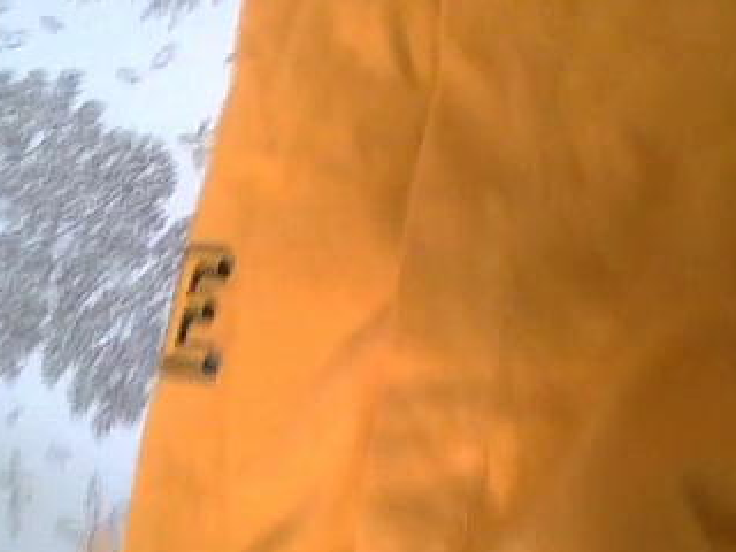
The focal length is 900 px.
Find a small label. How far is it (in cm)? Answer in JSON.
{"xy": [198, 311], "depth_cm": 18.1}
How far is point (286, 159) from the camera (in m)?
0.18
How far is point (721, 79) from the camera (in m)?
0.15
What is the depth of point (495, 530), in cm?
14.1
